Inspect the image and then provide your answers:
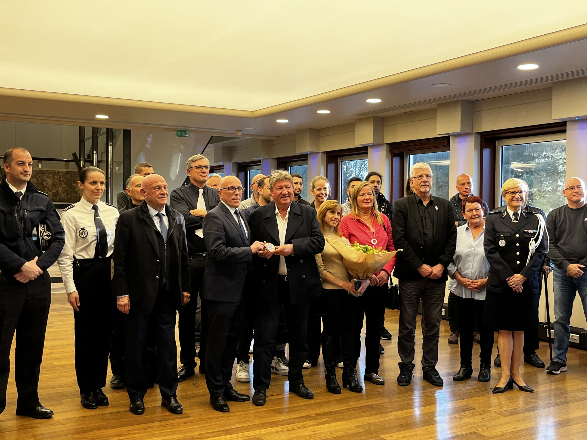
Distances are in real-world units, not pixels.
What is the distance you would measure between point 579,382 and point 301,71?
4832 millimetres

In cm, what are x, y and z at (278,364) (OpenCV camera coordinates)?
(-14, 127, 517)

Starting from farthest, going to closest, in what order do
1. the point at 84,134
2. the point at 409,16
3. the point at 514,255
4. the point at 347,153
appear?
the point at 84,134
the point at 347,153
the point at 409,16
the point at 514,255

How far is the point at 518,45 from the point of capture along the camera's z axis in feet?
17.4

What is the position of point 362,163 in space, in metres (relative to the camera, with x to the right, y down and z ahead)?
(1.24, -1.01, 10.47)

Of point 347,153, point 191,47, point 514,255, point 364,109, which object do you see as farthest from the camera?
point 347,153

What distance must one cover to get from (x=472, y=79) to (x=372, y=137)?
2.87 metres

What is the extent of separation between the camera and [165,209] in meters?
4.09

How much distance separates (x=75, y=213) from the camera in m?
4.11

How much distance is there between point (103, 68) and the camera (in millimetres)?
7512

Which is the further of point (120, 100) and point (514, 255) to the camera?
point (120, 100)

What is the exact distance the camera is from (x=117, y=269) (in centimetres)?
390

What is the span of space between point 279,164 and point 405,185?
12.1 feet

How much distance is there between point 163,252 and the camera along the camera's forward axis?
399cm

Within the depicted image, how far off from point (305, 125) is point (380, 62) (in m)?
3.43

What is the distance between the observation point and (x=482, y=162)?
7902mm

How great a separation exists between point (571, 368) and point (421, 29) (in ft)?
11.6

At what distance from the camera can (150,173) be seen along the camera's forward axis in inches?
202

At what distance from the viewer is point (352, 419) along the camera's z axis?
394cm

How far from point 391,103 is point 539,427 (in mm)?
5075

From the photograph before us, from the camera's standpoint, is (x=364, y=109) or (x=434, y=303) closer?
(x=434, y=303)

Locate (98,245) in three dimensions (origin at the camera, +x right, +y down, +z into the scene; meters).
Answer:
(-1.37, 0.18, 4.12)
